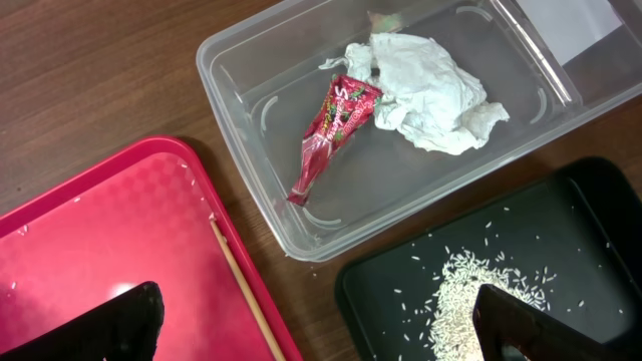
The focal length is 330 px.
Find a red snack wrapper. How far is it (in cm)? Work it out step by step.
Position in the image: (336, 131)
Edges: (298, 205), (360, 80)
Size in pixels = sqrt((360 - 298)^2 + (205 - 80)^2) = 140 px
Physical size ≈ 13.5 cm
Distance from the camera = focal length * physical size / size in pixels = 330 * 13.5 / 140 = 31.8 cm
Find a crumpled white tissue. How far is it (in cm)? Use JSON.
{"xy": [426, 91], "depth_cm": 27.6}
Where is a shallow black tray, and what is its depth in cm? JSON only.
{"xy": [572, 221], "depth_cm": 31.0}
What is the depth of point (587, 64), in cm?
30.1
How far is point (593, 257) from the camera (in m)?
0.303
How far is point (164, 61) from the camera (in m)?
0.362
